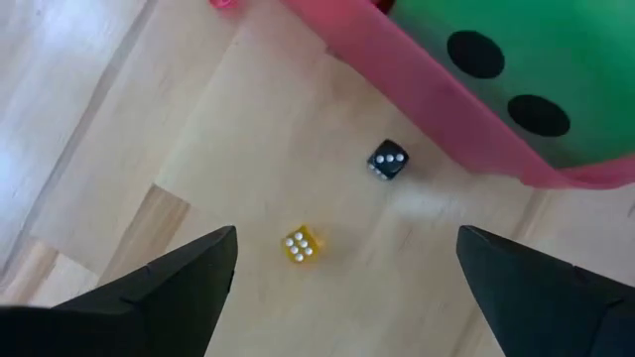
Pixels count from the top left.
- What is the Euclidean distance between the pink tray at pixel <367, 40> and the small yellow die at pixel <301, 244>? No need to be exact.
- about 8 centimeters
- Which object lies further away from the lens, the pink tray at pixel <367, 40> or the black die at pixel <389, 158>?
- the black die
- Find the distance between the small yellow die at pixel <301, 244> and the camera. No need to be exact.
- about 14 centimeters
